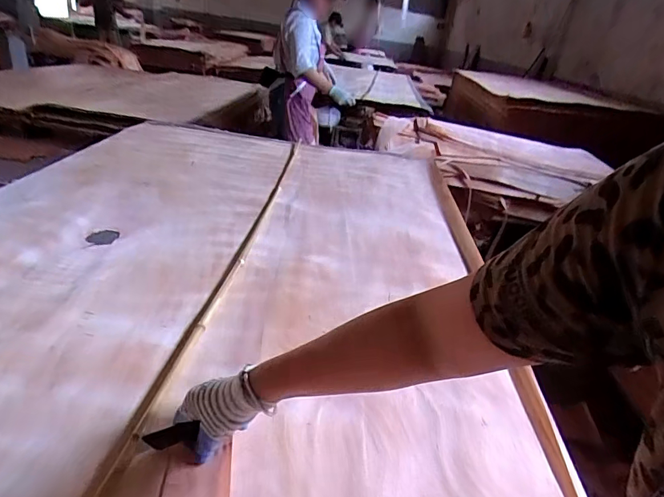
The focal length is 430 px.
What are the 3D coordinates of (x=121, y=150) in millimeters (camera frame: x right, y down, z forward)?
(-719, -334, 1466)

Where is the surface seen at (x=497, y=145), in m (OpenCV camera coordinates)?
(0.874, -0.543, 2.269)

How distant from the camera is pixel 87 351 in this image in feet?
2.123

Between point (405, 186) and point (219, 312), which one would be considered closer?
point (219, 312)

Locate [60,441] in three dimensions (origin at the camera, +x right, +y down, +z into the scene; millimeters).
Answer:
(-324, 231, 514)

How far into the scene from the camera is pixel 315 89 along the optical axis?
8.546 ft

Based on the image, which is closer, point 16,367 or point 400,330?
point 400,330

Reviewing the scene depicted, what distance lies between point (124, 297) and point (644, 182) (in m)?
0.782

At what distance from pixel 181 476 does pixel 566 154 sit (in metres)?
2.412

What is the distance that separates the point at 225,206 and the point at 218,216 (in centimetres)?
6.8

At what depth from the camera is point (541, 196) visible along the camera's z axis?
7.446 ft

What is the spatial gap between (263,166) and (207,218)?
0.499 meters

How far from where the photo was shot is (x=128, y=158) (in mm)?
1419

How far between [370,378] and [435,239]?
0.799 metres

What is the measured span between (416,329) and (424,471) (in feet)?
0.826

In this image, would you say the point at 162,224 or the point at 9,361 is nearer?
the point at 9,361

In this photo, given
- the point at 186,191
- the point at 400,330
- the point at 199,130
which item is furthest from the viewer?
the point at 199,130

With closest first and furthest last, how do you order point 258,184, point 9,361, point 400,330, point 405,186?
point 400,330 → point 9,361 → point 258,184 → point 405,186

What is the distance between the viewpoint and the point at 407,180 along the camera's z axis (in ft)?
5.293

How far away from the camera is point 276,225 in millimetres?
1126

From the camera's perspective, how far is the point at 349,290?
2.840ft

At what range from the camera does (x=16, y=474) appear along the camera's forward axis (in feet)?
1.548

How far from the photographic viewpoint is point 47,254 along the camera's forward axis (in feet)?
2.819
